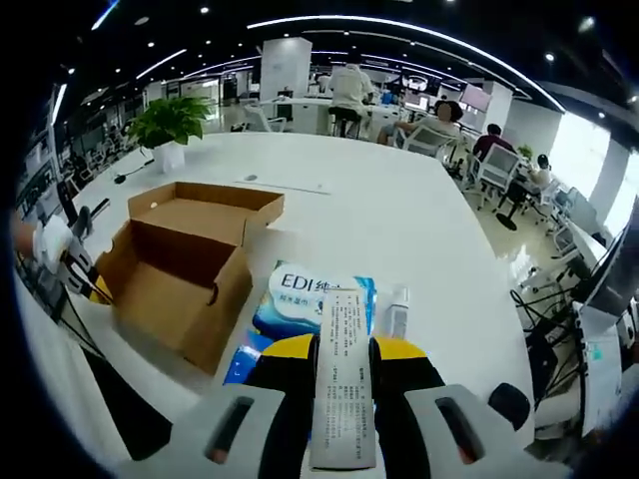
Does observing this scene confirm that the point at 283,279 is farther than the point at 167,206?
No

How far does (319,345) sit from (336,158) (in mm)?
747

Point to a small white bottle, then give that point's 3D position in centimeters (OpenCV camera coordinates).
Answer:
[396,312], at (8.2, 9.2, 26.6)

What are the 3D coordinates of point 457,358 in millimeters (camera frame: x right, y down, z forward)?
(182, 171, 243)

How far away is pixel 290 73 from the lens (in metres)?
3.847

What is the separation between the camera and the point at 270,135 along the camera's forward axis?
0.963 metres

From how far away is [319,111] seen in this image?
8.790ft

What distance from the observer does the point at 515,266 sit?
5.174 feet

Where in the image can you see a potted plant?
[168,123]

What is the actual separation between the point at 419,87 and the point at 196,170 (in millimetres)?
3272

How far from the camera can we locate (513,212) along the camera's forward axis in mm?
2189

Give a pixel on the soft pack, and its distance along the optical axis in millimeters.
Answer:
(315,300), 231 millimeters

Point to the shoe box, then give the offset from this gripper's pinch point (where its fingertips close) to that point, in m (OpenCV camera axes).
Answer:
(185,264), offset (-0.267, -0.020, 0.163)

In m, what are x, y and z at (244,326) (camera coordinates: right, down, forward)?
(-0.128, 0.116, 0.260)

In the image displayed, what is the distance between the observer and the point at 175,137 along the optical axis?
0.526m

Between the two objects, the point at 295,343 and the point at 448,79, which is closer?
the point at 295,343

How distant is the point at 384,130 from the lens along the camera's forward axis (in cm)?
248.6

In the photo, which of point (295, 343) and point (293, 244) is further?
point (293, 244)

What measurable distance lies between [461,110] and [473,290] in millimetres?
2128

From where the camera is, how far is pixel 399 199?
22.00 inches

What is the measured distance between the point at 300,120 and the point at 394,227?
10.067 feet
